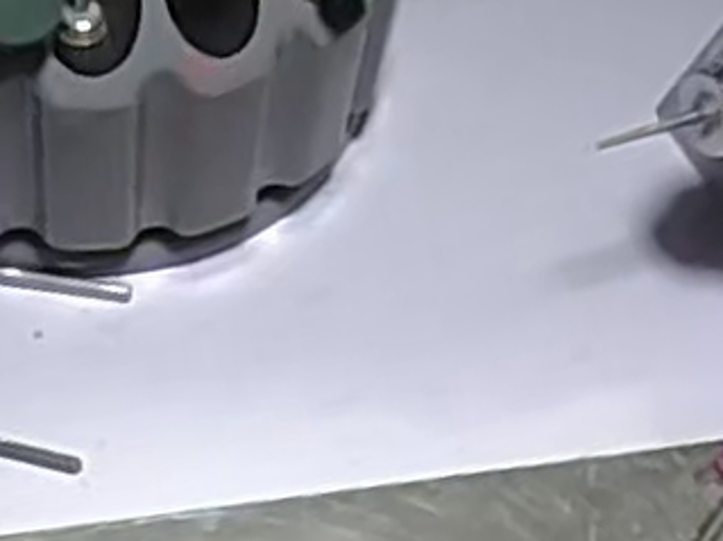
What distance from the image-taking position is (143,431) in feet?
0.724

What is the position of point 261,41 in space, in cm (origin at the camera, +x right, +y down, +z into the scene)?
(-1.4, -3.2, 20.7)

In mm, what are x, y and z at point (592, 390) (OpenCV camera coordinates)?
(35, 18, 236)

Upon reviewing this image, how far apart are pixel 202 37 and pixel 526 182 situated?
7.9 cm

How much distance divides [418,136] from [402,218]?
19 millimetres

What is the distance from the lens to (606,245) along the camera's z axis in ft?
0.836

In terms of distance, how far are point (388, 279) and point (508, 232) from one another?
0.023 m

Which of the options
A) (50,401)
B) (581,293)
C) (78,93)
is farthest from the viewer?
(581,293)

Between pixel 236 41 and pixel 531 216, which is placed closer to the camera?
pixel 236 41

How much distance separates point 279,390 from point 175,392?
0.016 metres

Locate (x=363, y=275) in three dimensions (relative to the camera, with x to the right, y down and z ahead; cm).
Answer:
(0.0, 0.1, 24.4)

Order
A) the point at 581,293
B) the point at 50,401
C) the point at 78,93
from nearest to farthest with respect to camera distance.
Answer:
the point at 78,93 < the point at 50,401 < the point at 581,293

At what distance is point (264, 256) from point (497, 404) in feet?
0.143

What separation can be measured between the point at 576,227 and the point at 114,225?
3.12 inches

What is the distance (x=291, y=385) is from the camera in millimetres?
230

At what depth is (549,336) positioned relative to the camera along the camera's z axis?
0.242 meters

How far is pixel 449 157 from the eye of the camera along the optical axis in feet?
0.862

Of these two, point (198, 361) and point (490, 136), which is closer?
point (198, 361)

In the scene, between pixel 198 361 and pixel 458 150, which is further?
pixel 458 150

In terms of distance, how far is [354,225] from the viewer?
25.0 cm

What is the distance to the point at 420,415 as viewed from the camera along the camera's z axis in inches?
9.05

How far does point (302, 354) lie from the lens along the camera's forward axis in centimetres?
23.3

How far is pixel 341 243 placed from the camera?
0.247 m
